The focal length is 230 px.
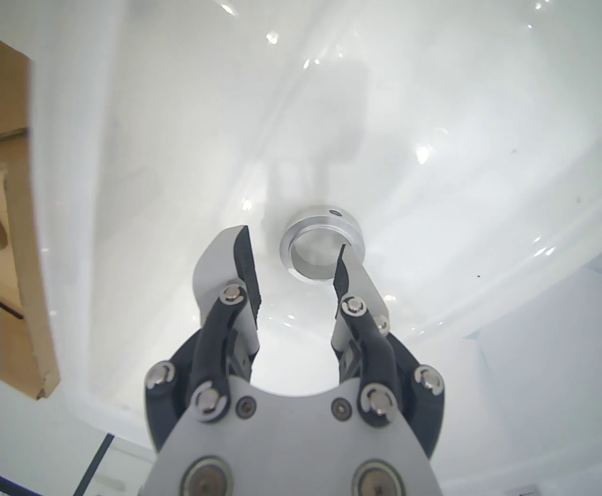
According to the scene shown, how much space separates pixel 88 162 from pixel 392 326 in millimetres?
240

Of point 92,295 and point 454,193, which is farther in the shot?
point 92,295

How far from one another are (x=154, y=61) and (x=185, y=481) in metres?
0.156

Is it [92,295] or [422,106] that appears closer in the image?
[422,106]

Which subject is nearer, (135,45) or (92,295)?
(135,45)

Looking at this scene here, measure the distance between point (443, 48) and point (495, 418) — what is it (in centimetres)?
34.3

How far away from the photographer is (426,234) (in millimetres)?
132

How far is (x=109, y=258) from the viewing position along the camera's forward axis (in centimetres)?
17.3

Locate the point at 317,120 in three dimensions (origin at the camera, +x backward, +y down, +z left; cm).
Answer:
(-10.7, -6.3, -1.1)

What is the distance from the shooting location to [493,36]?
0.080 meters

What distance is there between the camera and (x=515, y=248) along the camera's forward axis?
0.427 ft

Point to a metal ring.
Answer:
(329, 220)

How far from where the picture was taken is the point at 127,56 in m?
0.099

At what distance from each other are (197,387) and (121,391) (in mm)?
398

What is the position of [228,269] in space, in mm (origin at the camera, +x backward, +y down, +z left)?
(-95, 8, 27)

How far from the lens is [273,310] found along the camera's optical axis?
0.184 m

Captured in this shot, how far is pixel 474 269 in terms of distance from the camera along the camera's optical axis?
0.142 meters

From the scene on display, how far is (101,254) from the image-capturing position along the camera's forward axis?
0.171m
